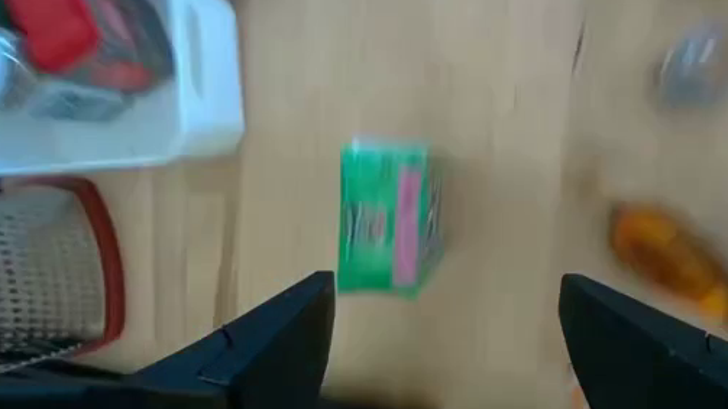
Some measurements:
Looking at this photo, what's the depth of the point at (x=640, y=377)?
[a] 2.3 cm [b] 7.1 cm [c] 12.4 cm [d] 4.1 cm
b
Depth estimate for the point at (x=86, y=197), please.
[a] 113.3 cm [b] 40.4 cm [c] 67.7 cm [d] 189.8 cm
b
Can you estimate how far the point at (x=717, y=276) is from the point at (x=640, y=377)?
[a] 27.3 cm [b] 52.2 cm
a
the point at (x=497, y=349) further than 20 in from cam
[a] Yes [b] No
b
